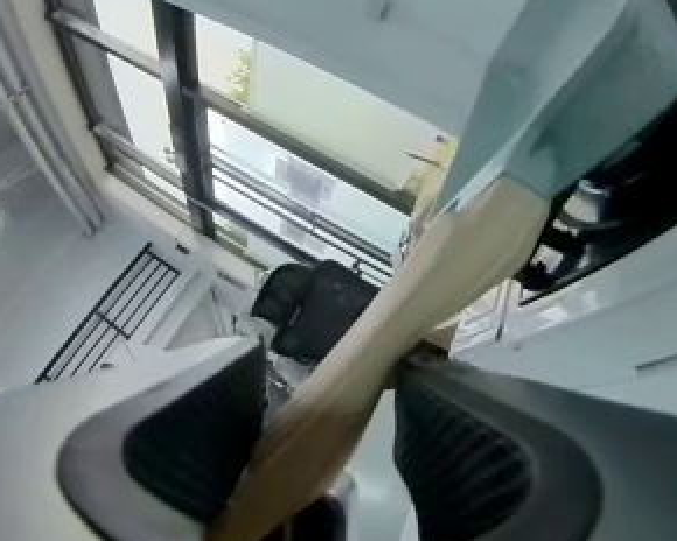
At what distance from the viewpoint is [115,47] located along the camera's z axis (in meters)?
2.340

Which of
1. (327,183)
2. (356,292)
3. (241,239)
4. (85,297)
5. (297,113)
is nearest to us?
(356,292)

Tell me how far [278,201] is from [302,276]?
1964 mm

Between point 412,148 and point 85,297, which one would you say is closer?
point 412,148

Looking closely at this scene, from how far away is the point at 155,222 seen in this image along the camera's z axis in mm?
4964

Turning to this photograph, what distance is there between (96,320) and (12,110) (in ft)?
11.994

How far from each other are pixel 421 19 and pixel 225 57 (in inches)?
62.30

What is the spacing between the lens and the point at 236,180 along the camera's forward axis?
129.94 inches

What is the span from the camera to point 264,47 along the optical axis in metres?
1.847

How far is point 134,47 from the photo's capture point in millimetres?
2354

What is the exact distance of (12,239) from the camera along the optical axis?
5.133m

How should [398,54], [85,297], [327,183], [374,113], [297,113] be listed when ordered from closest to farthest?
1. [398,54]
2. [374,113]
3. [297,113]
4. [327,183]
5. [85,297]

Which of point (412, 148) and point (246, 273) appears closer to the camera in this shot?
point (412, 148)

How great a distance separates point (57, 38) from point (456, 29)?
4.285m

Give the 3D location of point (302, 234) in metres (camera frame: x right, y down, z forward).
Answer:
(-0.377, -0.370, 3.669)

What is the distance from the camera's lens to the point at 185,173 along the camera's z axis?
11.617ft

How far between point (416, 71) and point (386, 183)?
1186 mm

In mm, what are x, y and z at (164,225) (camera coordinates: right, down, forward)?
(-2631, -601, 4993)

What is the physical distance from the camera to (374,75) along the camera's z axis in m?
1.356

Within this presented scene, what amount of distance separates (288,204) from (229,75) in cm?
134.9

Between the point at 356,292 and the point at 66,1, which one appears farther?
the point at 66,1

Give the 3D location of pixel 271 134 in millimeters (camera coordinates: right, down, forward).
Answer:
(-498, -998, 2440)

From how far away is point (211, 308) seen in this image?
23.290ft
